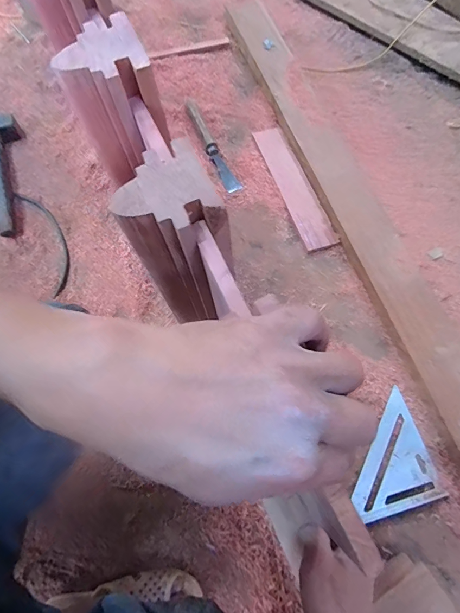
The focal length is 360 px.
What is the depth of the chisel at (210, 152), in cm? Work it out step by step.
Endpoints: (185, 102), (236, 192)
Actual size ≈ 24.8 cm
Apparent size = sqrt((236 - 185)^2 + (192 - 102)^2) = 103 px
Depth = focal length * actual size / apparent size = 360 * 24.8 / 103 = 86.7 cm
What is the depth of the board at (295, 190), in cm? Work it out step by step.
Endpoints: (262, 130), (325, 248)
Actual size ≈ 30.7 cm
Apparent size = sqrt((325 - 262)^2 + (248 - 130)^2) = 134 px
Depth = focal length * actual size / apparent size = 360 * 30.7 / 134 = 82.5 cm
